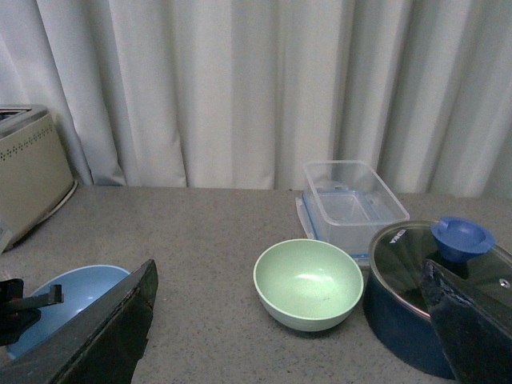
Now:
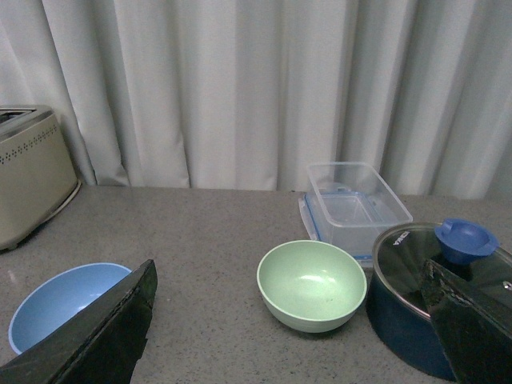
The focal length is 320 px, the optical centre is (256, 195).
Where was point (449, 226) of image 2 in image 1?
[445, 224]
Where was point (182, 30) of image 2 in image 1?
[178, 28]
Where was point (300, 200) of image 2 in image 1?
[297, 199]
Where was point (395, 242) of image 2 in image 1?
[392, 241]
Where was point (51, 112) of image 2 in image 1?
[46, 111]
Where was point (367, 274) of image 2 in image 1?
[364, 272]
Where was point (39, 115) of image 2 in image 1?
[34, 115]
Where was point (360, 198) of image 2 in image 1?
[357, 197]
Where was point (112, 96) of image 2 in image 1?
[108, 95]
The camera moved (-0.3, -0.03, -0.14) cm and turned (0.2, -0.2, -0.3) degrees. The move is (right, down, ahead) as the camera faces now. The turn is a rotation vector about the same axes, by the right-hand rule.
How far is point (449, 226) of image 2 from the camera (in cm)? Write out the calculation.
Match in image 1: (445, 224)
Lens distortion: small
Without the rotation = (445, 224) rotated by (-0.2, 0.2, 0.3) degrees = (446, 226)
Parallax in x = 446 - 449 = -3 px, too small to triangulate
Depth ~ 34.2 cm
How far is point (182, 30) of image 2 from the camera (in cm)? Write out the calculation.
Match in image 1: (178, 28)
Lens distortion: small
Without the rotation = (178, 28) rotated by (-0.2, 0.2, 0.3) degrees = (180, 29)
Parallax in x = 180 - 182 = -2 px, too small to triangulate
Depth ~ 54.8 cm
